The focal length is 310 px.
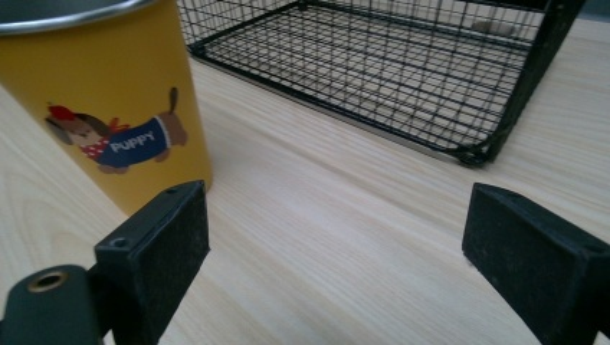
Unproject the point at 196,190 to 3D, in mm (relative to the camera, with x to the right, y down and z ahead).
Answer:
(-29, 5, 85)

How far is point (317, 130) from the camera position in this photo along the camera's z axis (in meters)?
0.237

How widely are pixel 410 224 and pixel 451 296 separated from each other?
41 mm

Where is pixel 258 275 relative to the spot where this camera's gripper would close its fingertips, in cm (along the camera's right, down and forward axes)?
(-3.2, 4.4, 4.2)

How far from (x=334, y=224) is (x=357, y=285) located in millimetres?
36

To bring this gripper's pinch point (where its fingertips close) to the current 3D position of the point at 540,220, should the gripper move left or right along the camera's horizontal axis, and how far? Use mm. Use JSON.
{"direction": "right", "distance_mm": 44}

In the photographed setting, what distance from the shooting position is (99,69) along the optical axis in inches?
4.42

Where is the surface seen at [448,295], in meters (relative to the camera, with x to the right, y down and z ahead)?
(0.066, 0.057, 0.143)

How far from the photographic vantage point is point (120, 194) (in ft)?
0.529

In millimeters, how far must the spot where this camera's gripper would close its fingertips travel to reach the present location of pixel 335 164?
98

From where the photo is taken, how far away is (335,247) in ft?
0.537

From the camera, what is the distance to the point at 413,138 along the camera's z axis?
0.214 m

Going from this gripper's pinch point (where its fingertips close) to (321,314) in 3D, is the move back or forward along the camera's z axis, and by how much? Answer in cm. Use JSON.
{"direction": "forward", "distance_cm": 2.7}

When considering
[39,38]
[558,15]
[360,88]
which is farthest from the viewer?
[360,88]

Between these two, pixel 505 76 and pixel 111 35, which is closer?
pixel 111 35

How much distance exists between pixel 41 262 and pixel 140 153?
0.088 m

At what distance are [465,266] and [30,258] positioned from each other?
0.743 ft

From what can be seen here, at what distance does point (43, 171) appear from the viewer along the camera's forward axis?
0.710ft

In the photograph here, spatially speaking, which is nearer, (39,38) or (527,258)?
(527,258)

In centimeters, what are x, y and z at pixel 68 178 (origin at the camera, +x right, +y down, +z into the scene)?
(-16.0, 0.5, 21.0)

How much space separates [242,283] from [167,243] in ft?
0.301

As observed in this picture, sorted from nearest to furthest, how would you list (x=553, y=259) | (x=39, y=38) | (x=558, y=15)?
(x=553, y=259), (x=39, y=38), (x=558, y=15)

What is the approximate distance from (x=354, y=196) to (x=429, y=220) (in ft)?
0.144

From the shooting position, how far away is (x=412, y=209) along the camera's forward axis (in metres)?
0.180

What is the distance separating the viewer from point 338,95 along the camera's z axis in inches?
10.55

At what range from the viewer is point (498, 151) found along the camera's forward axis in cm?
19.5

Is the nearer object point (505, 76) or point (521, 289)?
point (521, 289)
